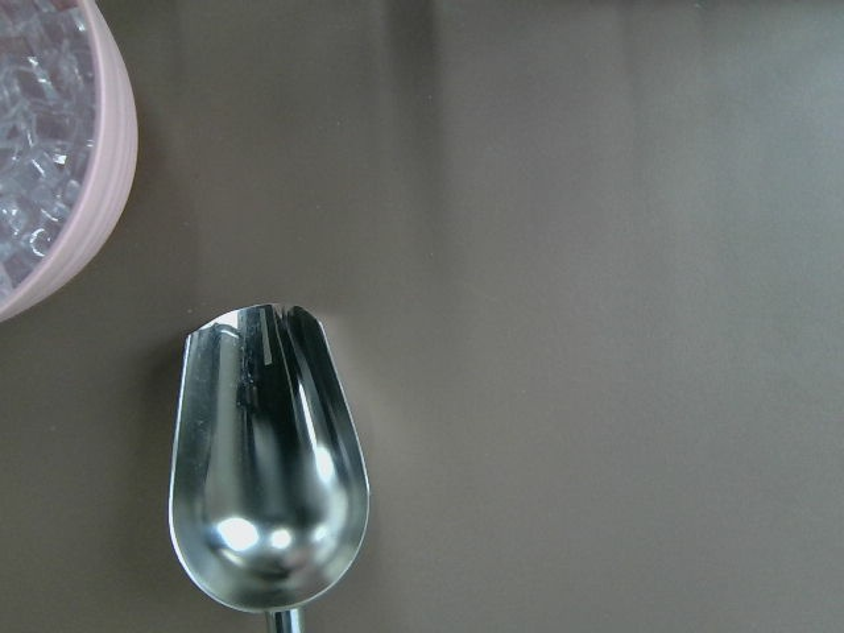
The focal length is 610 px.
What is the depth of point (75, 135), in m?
0.270
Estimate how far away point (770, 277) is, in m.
0.323
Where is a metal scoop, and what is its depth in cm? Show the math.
Position in the image: (268, 474)
Edges: (171, 464), (365, 473)
Size in the image = √((365 - 171)² + (473 - 464)²) = 194 px
True size ≈ 9.5 cm
Distance from the camera = focal length · true size / size in the image = 610 · 9.5 / 194 = 29.9 cm
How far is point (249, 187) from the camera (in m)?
0.326
